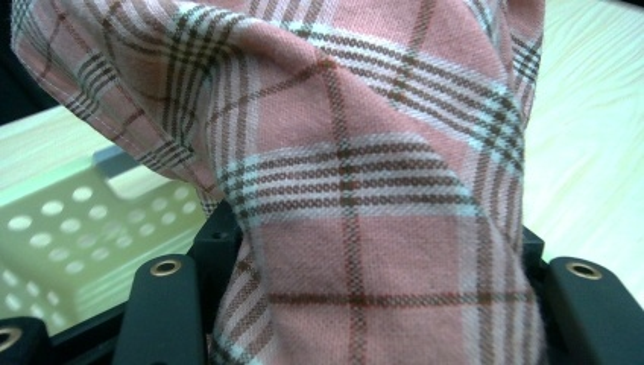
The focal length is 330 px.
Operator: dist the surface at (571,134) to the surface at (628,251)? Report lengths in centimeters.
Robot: 12.4 centimetres.
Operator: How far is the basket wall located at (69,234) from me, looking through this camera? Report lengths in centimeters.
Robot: 19.0 centimetres.
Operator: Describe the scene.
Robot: A pink plaid cloth with brown and white stripes fills the middle of the view, between two dark gripper jaws. Behind it on the left is a pale green basket with round holes. A light wood-grain surface is visible in the background.
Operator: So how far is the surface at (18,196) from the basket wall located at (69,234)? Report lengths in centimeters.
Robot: 3.4 centimetres.
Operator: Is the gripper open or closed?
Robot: The gripper looks open, with its two dark jaws apart on either side of the fabric.
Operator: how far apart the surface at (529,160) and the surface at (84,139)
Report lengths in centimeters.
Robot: 41.5 centimetres.
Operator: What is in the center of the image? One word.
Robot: Cloth
